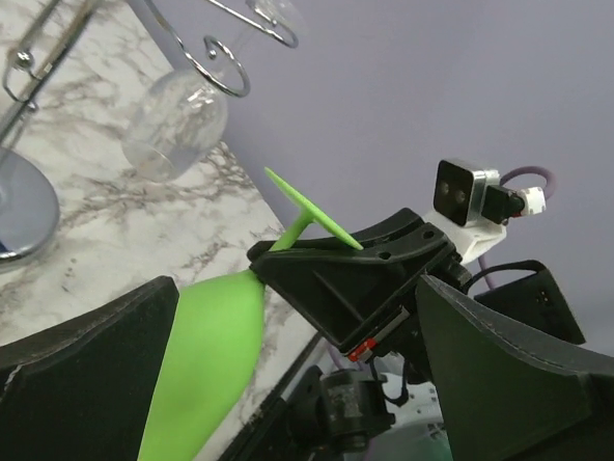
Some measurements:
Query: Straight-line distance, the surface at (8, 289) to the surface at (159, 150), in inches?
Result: 8.2 inches.
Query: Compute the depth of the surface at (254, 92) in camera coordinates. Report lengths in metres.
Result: 0.745 metres.
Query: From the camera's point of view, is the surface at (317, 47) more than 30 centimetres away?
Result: Yep.
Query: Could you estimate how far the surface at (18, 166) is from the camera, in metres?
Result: 0.431 metres.
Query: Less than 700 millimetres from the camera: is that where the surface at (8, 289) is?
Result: Yep.
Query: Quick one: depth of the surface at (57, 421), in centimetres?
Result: 8.1 centimetres.
